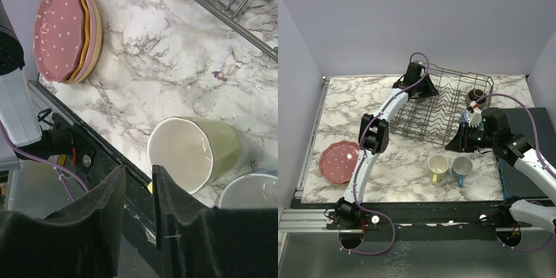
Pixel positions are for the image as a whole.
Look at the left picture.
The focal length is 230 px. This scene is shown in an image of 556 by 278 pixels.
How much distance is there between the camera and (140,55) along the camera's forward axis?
0.413 meters

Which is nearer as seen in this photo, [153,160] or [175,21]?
[153,160]

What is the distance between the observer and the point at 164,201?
3.42 inches

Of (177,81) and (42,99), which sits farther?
(42,99)

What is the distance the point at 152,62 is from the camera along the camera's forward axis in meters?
0.396

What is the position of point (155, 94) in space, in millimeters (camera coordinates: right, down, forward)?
(30, -77, 396)

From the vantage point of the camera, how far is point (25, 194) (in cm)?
80.8

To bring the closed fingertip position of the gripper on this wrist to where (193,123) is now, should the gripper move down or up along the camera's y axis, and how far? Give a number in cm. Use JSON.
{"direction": "up", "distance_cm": 3.6}

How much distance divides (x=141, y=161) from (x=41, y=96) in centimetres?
41.5

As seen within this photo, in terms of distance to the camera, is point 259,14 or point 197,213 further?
point 259,14

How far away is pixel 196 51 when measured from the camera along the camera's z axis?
0.338 m

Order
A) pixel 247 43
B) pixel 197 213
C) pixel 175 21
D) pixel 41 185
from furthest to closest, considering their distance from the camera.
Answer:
pixel 41 185 → pixel 175 21 → pixel 247 43 → pixel 197 213

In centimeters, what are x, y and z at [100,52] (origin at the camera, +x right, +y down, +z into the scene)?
(-8.2, -18.4, 48.7)

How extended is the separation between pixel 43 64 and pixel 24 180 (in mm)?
451

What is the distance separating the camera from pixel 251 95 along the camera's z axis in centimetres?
29.0

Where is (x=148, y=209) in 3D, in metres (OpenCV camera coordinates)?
(0.018, 0.134, 0.427)

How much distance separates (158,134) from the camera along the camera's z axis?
0.850ft

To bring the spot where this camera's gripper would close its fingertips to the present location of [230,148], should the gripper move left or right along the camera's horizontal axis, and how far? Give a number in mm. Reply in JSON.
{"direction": "right", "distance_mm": 103}

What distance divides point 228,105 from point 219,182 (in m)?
0.111

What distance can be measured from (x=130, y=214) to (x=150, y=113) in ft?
0.677

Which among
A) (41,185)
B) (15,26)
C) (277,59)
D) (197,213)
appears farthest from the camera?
(41,185)

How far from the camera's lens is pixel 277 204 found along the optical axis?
10.79 inches

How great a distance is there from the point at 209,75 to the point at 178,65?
0.058 metres

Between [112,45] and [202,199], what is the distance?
0.342 meters

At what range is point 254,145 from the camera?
29.1 cm

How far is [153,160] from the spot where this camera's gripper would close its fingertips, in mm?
119

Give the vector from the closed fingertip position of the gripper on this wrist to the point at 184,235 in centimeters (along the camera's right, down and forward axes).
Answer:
(0.8, -0.1, -10.4)
